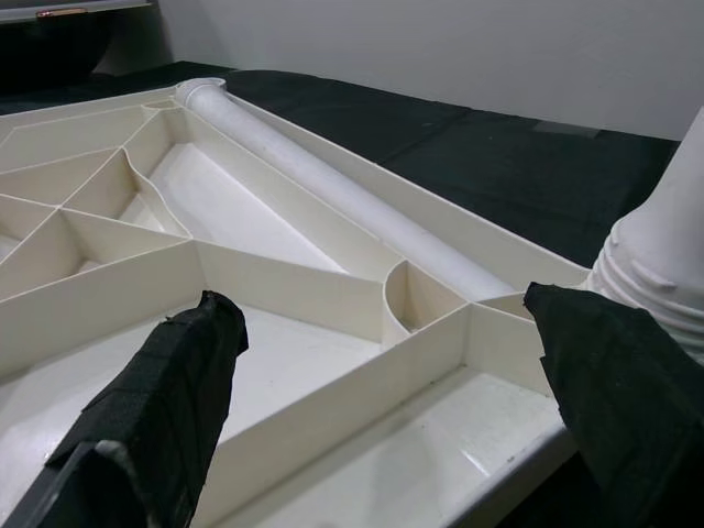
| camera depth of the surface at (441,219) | 26 cm. |
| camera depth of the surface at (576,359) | 8 cm. |
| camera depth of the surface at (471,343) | 19 cm. |
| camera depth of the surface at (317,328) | 22 cm. |
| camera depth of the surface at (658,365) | 7 cm. |
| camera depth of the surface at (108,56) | 81 cm. |
